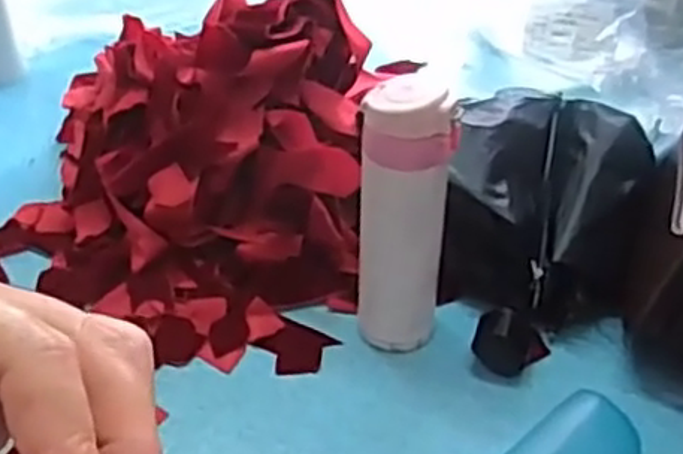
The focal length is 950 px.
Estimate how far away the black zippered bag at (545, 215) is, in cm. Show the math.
Opposite edges: (513, 89), (513, 377)
Physical size ≈ 22.7 cm
Apparent size = 377 - 89 = 288 px
Depth = focal length × physical size / apparent size = 950 × 22.7 / 288 = 74.9 cm
